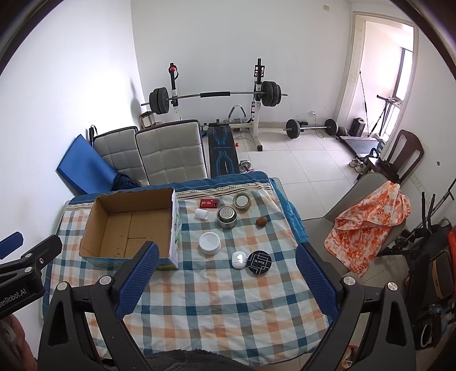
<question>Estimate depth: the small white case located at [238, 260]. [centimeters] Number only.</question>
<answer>50.8</answer>
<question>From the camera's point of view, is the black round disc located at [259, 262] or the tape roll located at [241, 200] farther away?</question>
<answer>tape roll</answer>
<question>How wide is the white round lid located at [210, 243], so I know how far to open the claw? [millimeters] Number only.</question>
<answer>68</answer>
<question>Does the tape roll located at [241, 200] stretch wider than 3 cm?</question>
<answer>Yes.</answer>
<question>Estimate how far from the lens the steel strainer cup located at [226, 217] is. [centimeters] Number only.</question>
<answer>57.1</answer>
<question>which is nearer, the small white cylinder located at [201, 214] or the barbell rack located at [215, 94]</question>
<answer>small white cylinder</answer>
